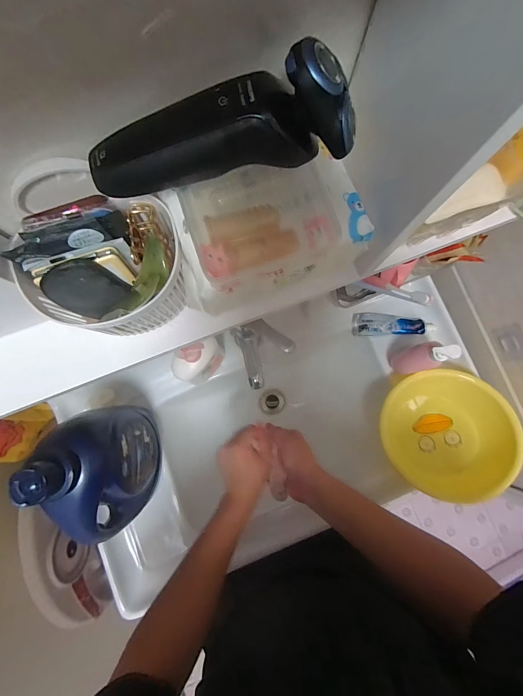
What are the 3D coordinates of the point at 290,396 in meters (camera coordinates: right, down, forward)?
(0.074, 0.125, 0.821)

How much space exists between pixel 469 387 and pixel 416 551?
1.067 feet

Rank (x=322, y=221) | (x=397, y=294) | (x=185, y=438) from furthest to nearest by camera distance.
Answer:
(x=185, y=438)
(x=397, y=294)
(x=322, y=221)

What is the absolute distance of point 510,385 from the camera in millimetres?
600

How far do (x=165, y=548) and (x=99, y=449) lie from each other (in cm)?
30.3

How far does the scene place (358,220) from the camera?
0.241 meters

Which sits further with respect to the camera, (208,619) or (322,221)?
(208,619)

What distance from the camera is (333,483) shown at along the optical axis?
0.468 meters

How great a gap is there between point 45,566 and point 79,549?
0.088 metres

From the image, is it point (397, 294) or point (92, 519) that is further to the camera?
point (397, 294)

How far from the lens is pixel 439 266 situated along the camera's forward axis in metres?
0.554

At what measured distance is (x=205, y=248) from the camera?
0.759ft

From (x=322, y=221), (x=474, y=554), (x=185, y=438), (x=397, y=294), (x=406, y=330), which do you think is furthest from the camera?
(x=474, y=554)

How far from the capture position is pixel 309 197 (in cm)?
23.7

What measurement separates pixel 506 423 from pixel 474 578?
0.286 m

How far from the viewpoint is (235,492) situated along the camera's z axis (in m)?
0.476

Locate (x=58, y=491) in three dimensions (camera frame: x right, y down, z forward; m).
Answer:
(-0.239, 0.169, 0.373)

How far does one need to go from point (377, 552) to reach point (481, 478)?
300 millimetres

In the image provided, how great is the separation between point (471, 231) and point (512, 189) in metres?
0.045

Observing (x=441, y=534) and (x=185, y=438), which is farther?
(x=441, y=534)

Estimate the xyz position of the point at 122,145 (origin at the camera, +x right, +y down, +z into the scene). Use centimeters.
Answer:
(-7.9, -11.6, 18.0)

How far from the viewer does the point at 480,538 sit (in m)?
1.289

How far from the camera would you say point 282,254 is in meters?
0.237
